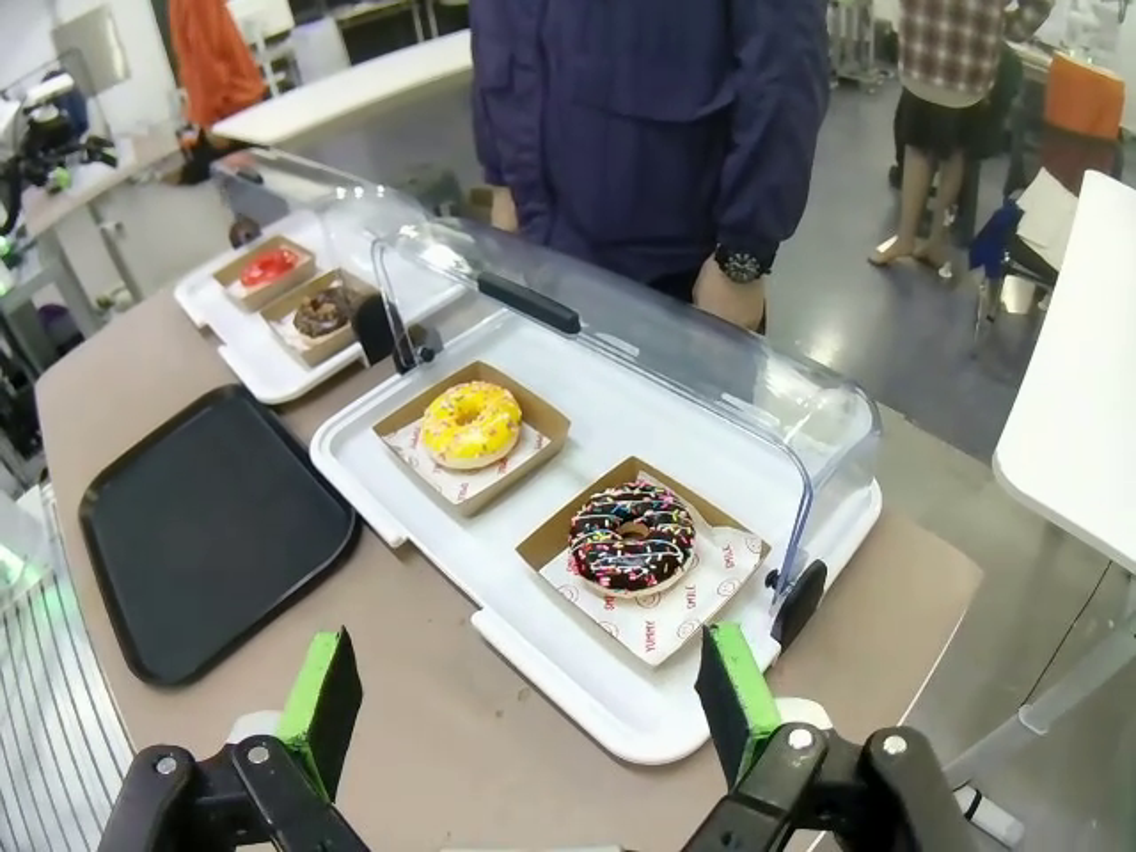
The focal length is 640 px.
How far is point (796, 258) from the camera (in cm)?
248.7
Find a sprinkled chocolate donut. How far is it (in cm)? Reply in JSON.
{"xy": [632, 533], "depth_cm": 46.0}
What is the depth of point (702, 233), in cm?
74.4
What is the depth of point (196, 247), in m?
2.26
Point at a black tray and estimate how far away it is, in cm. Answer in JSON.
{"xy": [215, 522], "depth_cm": 56.2}
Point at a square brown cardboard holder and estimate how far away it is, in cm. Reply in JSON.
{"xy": [538, 412], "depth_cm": 58.5}
